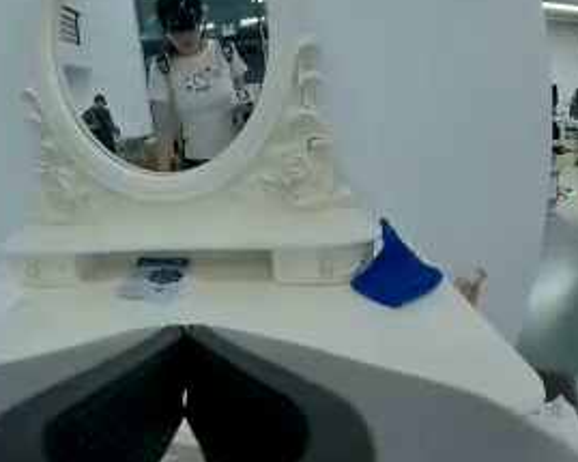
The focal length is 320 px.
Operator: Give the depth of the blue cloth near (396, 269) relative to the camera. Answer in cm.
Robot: 53
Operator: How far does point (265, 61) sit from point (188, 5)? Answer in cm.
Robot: 19
